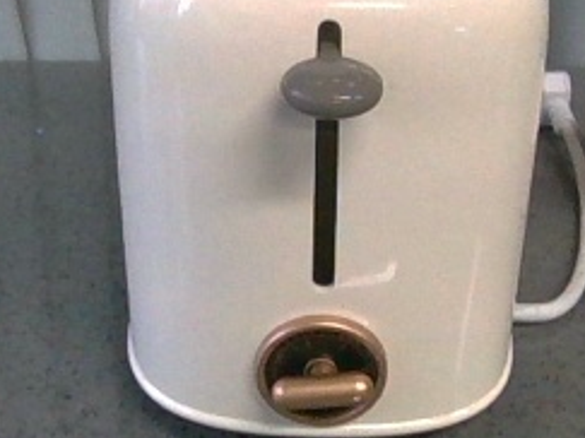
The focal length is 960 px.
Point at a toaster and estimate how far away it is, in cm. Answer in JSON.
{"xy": [328, 75], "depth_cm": 22.4}
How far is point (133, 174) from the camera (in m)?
0.28
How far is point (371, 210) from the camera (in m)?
0.26
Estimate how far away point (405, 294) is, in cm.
27.4
